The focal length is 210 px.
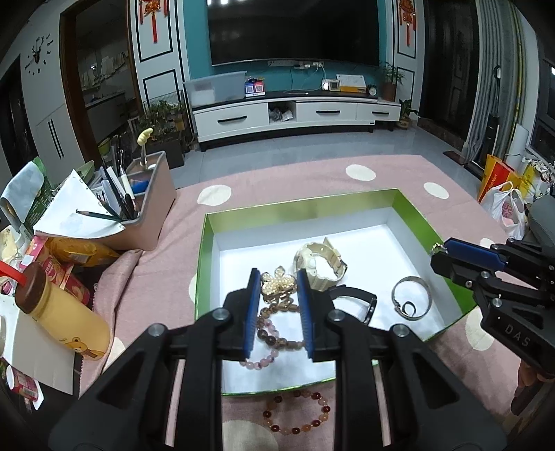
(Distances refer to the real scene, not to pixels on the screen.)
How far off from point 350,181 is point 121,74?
4.037m

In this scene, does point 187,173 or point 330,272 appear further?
point 187,173

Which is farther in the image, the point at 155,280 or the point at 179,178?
the point at 179,178

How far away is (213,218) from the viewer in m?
0.261

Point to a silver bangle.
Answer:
(410, 298)

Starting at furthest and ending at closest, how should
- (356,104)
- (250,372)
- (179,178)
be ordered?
(356,104) > (179,178) > (250,372)

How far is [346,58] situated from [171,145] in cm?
181.1

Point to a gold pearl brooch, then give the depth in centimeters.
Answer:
(277, 286), 12.3 centimeters

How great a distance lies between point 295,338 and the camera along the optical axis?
0.205 m

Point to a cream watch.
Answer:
(319, 263)

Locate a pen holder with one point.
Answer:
(145, 215)

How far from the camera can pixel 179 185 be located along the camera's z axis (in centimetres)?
132.6

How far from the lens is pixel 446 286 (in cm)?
18.9

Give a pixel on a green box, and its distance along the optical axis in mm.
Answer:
[298, 205], 271 mm

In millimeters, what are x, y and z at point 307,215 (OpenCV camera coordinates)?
(40, -6, 284)

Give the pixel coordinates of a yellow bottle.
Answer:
[62,312]

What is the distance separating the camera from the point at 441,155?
161.7 centimetres

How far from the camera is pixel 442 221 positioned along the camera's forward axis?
0.324 meters

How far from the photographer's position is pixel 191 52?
1316 millimetres

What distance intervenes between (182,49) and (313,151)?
148.2cm

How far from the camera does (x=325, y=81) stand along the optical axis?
5.675 ft

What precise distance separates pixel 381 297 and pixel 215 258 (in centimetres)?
21.8

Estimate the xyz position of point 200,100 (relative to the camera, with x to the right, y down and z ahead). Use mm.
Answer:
(-601, -938, 1407)
